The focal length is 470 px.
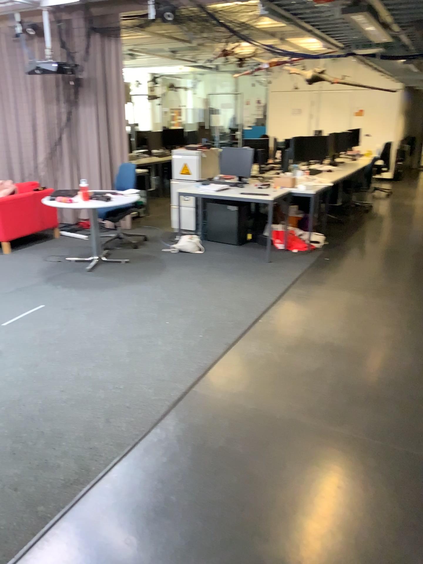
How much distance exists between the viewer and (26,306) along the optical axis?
399 centimetres

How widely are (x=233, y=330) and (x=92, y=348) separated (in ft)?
3.43

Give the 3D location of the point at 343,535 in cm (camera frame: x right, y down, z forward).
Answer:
(52, 102, 184)

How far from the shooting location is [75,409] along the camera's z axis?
2.60 m

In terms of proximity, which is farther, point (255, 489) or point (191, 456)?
point (191, 456)

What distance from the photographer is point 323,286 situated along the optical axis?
4.43 metres

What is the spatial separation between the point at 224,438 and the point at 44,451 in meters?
0.89

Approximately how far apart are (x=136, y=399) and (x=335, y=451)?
3.70 feet

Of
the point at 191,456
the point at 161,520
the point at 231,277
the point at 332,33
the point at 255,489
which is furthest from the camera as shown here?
the point at 231,277

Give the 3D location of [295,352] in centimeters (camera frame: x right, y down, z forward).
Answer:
(59, 53, 325)

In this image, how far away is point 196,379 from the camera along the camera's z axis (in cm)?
292

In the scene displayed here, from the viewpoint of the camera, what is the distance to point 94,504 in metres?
1.98

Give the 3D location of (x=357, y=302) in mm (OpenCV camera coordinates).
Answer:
(1278, 227, 4090)

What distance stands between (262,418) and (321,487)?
0.54m

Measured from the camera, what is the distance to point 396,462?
7.30ft

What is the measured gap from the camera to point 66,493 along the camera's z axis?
6.64 feet

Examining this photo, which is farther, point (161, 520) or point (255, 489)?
point (255, 489)

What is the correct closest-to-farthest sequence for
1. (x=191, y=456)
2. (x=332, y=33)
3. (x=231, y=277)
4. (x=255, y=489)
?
(x=255, y=489)
(x=191, y=456)
(x=332, y=33)
(x=231, y=277)

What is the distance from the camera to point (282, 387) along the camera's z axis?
112 inches

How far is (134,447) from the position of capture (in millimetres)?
2312

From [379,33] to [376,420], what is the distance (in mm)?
2718

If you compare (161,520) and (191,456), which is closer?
(161,520)

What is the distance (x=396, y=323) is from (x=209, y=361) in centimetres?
158
